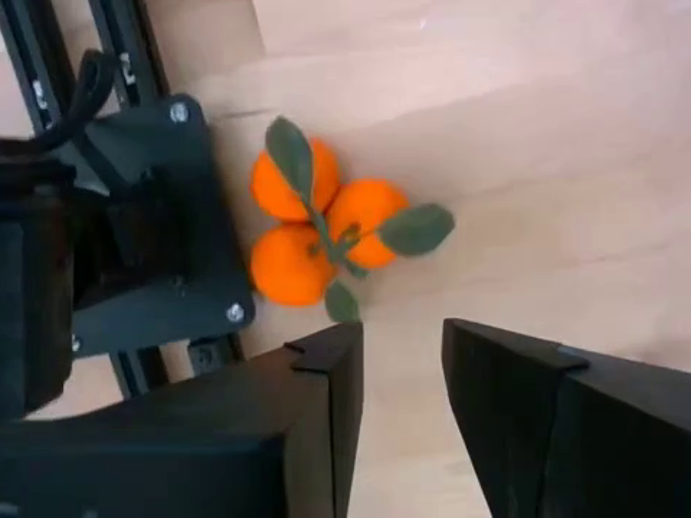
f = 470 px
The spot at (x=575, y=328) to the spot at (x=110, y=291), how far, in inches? 8.2 inches
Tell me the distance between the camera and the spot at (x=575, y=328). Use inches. 8.9 inches
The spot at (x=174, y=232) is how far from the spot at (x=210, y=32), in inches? 4.0 inches
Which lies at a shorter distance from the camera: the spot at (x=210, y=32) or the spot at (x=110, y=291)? the spot at (x=110, y=291)
